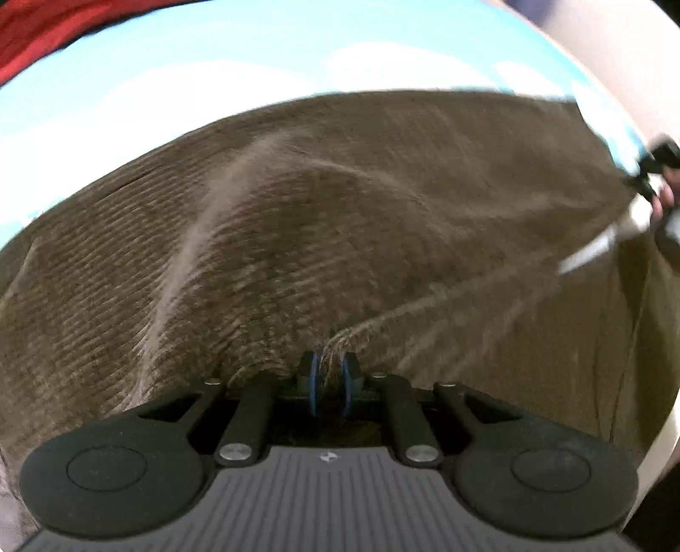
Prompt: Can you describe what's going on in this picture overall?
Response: A large piece of ribbed brown fabric lies in folds over a light blue and white surface. A dark gripper reaches in from the bottom edge, and another dark object is by the cloth on the right. A bit of red material shows in the top left corner.

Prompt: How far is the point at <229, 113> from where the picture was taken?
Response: 22.8 centimeters

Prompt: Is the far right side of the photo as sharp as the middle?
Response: No, the far right side looks blurrier than the middle.

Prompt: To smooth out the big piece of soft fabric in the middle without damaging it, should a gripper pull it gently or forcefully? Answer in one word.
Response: Gently

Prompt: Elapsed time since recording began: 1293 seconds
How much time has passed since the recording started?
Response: 1293 seconds have passed since the recording started.

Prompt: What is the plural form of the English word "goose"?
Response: The plural of "goose" is "geese".

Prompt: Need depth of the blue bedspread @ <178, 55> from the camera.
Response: 26.4 centimeters

